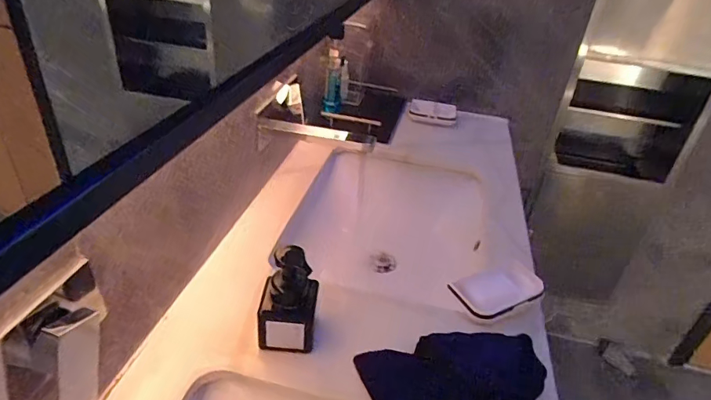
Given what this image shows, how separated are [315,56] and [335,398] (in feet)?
2.719

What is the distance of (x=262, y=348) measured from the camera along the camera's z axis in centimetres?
55.2

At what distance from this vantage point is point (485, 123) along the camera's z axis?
4.255 ft

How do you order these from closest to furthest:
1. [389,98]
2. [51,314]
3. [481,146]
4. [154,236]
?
[51,314] < [154,236] < [481,146] < [389,98]

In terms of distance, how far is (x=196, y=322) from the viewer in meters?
0.585

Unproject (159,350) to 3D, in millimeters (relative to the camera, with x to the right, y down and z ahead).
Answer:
(-239, 183, 548)

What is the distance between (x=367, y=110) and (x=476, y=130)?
344 millimetres

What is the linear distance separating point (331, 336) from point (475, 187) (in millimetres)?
644

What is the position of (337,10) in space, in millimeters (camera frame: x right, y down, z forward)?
(-46, -489, 1156)

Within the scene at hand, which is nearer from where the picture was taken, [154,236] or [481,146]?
[154,236]

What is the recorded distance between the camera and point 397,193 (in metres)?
1.102

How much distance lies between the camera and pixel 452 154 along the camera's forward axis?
1164 mm

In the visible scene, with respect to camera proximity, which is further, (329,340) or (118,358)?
(329,340)

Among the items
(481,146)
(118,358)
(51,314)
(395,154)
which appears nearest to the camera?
(51,314)

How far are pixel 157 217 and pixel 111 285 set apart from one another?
0.100 metres

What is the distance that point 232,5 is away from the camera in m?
0.859

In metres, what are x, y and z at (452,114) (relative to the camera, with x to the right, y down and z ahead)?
(0.285, -0.251, 1.308)

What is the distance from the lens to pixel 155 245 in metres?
0.538

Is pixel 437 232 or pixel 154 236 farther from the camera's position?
pixel 437 232

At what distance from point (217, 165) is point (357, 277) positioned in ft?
1.716

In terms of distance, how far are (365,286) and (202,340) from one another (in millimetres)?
568

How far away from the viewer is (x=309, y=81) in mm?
1147

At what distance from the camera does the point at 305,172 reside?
0.927 meters
